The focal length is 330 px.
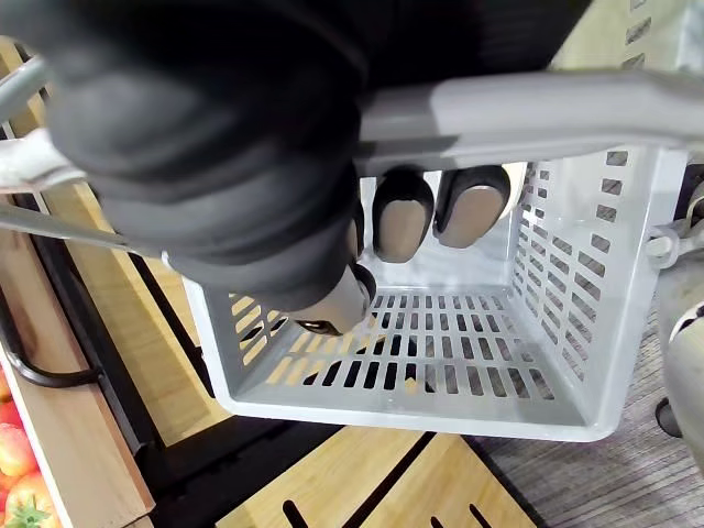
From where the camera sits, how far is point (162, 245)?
0.06 metres

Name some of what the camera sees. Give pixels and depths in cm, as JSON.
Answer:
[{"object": "slotted grey basket", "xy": [417, 358], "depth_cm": 29.5}]

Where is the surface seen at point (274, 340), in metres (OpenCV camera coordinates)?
(-0.066, 0.060, 0.318)

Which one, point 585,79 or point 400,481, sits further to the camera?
point 400,481

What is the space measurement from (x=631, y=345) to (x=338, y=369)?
0.668 ft

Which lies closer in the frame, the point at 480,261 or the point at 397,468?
the point at 480,261

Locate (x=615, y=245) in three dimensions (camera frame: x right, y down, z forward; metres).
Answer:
(0.163, -0.019, 0.199)

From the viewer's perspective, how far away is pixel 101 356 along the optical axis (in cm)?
41.7

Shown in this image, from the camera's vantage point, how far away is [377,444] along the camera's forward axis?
0.60 metres

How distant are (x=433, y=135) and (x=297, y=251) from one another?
0.04 metres

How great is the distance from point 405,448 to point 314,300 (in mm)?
654

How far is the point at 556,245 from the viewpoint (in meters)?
0.28

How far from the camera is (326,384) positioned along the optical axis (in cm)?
27.4

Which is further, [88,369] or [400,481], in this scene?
[400,481]

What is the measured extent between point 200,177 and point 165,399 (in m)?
0.48

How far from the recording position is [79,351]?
1.350ft

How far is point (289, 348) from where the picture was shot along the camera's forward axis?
1.053 feet

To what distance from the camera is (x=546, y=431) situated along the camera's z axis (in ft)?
0.75
